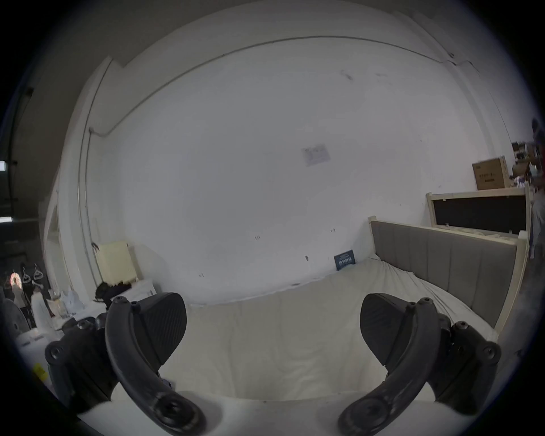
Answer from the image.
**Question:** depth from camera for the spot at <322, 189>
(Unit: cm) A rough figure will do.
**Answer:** 126 centimetres

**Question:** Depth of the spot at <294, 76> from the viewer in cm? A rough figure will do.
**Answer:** 122 centimetres

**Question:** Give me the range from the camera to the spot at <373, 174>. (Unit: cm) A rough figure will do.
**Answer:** 122 centimetres

